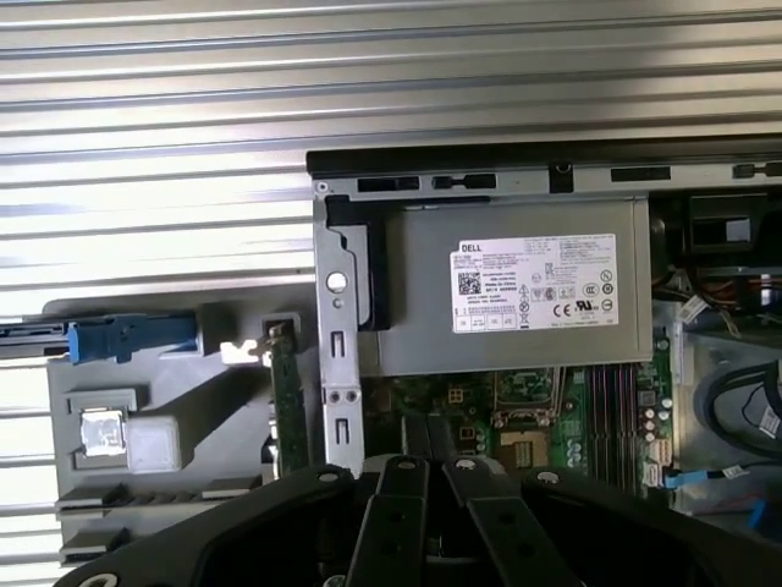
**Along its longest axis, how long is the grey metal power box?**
122 millimeters

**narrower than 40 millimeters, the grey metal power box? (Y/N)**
N

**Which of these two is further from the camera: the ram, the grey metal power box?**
the ram

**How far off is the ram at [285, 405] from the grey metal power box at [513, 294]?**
167 millimeters

